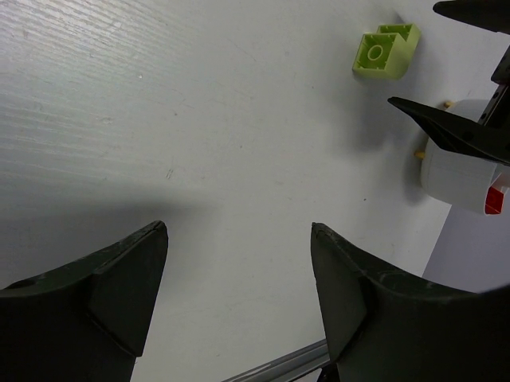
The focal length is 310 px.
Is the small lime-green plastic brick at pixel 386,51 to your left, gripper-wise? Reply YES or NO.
NO
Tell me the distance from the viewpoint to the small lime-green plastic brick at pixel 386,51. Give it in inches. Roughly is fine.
10 in
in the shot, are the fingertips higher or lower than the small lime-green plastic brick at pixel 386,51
lower
